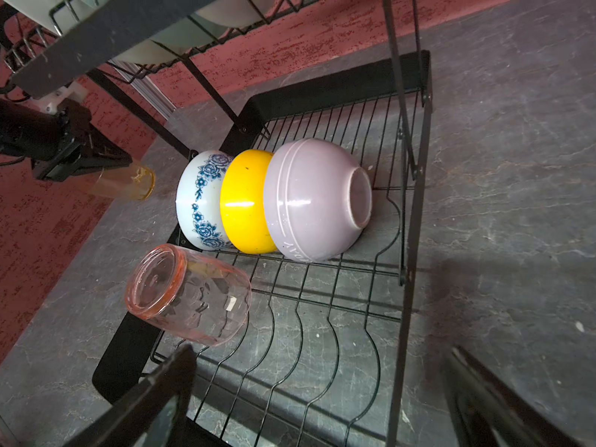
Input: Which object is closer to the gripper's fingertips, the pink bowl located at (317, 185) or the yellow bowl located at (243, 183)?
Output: The pink bowl.
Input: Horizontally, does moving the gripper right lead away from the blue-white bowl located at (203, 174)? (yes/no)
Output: Yes.
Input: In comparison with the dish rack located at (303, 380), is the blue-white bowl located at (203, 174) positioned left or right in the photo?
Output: Left.
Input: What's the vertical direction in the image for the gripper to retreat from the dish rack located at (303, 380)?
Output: Up.
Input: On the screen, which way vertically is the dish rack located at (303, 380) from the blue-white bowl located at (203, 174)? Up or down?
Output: Down.
